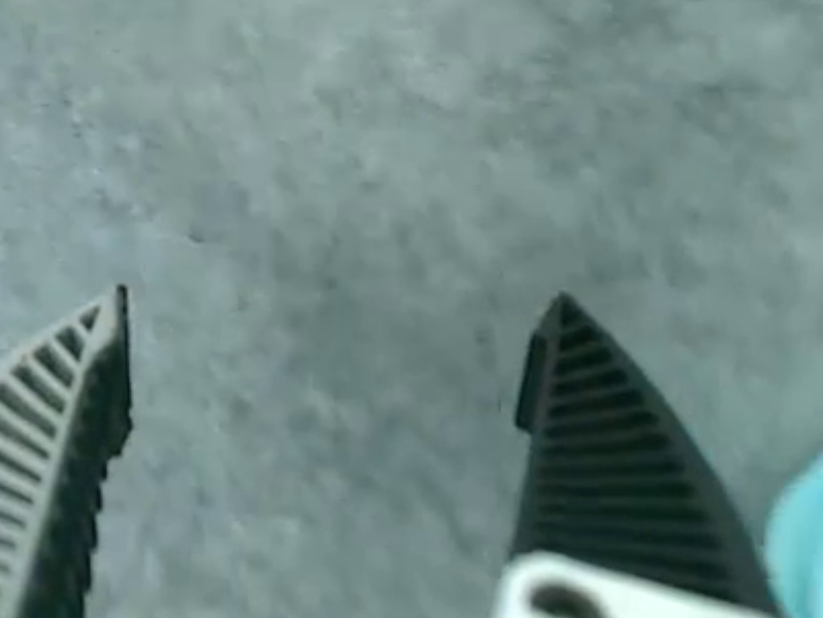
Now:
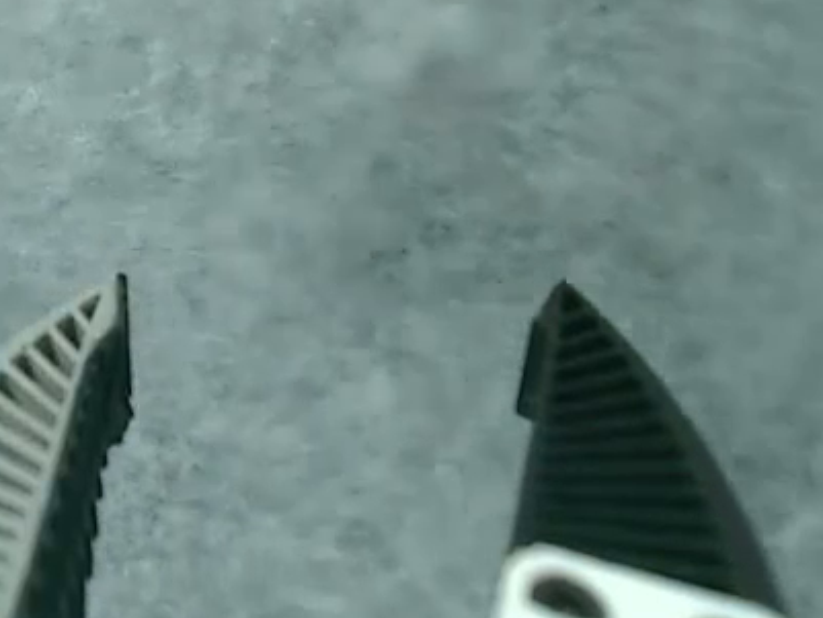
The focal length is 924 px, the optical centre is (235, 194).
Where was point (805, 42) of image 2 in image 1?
out of view
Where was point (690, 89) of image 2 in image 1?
out of view
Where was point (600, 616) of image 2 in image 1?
on the gripper
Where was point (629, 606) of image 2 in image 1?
on the gripper
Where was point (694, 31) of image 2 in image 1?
out of view
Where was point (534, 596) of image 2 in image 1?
on the gripper
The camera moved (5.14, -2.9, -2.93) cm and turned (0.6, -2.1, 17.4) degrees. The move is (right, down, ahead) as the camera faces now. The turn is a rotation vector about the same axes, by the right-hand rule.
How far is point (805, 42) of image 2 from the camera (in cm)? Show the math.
Match in image 1: out of view, so can't triangulate
Depth by eye ≈ 21.4 cm
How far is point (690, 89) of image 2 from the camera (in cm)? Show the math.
Match in image 1: out of view, so can't triangulate
Depth by eye ≈ 21.5 cm
